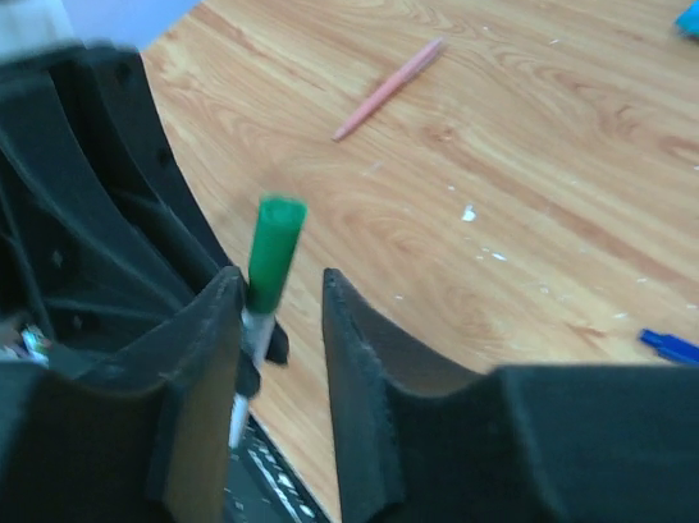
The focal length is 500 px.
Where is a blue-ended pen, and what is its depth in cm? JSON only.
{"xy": [668, 347], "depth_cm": 29.2}
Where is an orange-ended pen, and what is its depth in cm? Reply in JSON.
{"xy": [430, 53], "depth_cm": 47.5}
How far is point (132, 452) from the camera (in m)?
0.052
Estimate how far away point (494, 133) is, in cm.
41.8
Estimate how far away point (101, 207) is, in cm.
15.3
